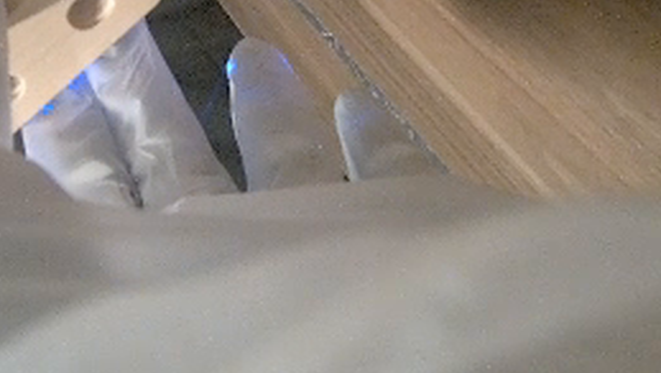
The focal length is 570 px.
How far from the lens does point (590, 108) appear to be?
0.661 ft

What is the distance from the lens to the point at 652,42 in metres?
0.17

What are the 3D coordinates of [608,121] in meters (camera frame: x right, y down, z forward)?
(0.080, -0.019, 0.199)

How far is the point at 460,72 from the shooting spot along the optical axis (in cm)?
26.2

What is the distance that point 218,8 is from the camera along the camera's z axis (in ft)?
2.49

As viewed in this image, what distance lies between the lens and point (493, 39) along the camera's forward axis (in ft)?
0.73

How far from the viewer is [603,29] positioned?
177 mm

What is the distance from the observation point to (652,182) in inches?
7.83

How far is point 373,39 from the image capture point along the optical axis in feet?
1.07

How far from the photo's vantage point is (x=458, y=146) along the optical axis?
312 mm
